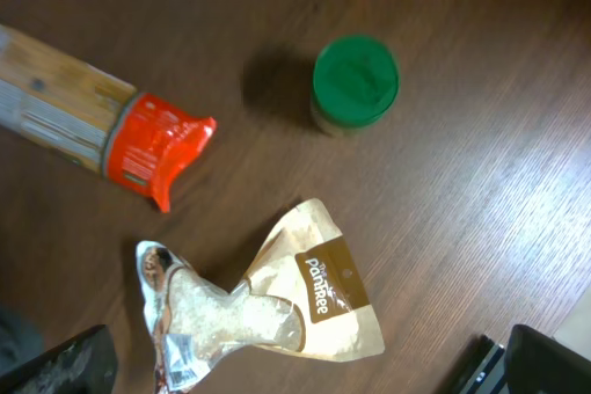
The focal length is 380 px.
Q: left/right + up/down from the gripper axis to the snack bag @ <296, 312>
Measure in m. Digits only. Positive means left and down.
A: (0.017, 0.144)
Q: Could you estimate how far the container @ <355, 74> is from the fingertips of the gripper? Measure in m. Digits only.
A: 0.231
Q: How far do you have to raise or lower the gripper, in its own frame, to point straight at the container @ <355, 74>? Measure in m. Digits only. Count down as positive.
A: -0.045
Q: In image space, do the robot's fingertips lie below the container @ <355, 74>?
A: yes
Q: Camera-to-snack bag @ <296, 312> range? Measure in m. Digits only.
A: 0.322
